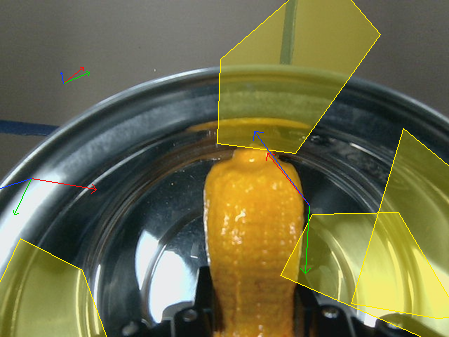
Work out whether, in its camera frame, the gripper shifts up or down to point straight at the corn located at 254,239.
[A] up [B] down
[A] up
